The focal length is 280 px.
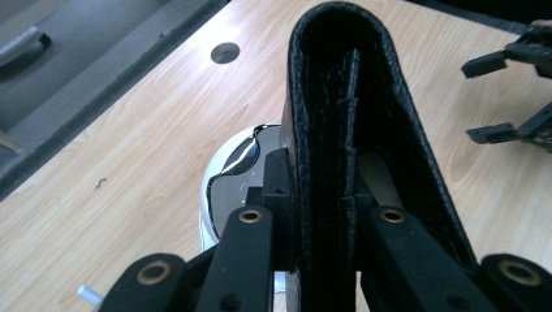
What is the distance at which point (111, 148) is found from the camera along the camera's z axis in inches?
15.74

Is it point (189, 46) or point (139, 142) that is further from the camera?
point (189, 46)

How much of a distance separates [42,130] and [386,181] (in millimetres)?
1514

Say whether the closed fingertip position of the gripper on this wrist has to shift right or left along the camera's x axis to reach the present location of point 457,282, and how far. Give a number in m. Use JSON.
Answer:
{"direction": "right", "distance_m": 0.023}

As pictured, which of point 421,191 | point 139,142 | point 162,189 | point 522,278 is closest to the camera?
point 522,278

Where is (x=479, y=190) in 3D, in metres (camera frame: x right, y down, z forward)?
(0.227, 0.038, 0.312)

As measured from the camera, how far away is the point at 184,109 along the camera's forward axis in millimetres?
416

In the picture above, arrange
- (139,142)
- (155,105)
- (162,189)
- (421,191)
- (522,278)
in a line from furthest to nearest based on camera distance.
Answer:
(155,105), (139,142), (162,189), (421,191), (522,278)

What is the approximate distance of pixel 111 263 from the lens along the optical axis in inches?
12.81

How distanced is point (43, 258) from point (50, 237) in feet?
0.08

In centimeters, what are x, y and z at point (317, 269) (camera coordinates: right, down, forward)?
(1.1, 3.1, 7.6)

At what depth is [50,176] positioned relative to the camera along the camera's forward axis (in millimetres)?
391

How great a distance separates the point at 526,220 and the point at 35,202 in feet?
1.93

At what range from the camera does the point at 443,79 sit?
386 mm

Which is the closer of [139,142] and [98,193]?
[98,193]

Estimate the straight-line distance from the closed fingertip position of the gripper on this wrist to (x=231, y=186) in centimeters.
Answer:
12.7

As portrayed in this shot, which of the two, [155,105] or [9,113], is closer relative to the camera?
[155,105]

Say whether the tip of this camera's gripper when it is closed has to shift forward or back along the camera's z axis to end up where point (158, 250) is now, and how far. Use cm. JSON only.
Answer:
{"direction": "forward", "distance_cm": 21.2}

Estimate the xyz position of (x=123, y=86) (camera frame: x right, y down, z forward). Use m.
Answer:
(-0.686, -0.313, 1.258)

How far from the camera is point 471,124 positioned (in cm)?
35.0

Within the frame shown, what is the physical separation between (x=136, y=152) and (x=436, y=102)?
1.356 feet

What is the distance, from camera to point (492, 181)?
1.034 ft

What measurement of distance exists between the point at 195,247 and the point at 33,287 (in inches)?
7.61

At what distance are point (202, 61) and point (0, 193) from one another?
1.15 m

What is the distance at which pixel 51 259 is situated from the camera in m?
0.34

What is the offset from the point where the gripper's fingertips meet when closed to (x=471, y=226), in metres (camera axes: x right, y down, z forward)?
(0.197, 0.067, 0.182)

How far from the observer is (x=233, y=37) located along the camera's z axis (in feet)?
1.55
